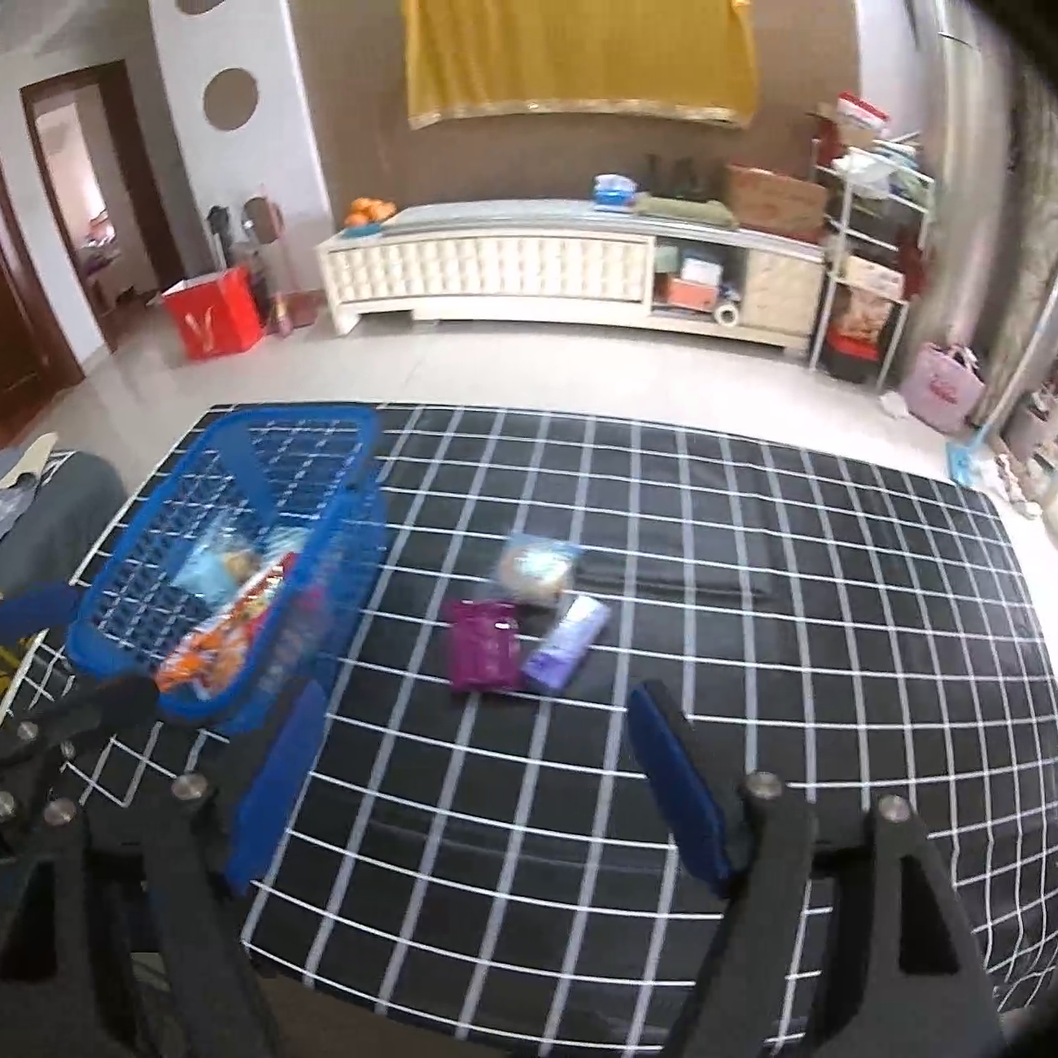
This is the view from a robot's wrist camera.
Camera-wise, the blue basket located at column 276, row 442 or the black grid cloth located at column 479, row 876, which is closer?
the black grid cloth
the small purple packet located at column 479, row 648, width
5.1cm
How far away from the viewer does the small purple packet located at column 479, row 648 sit?
35.8cm
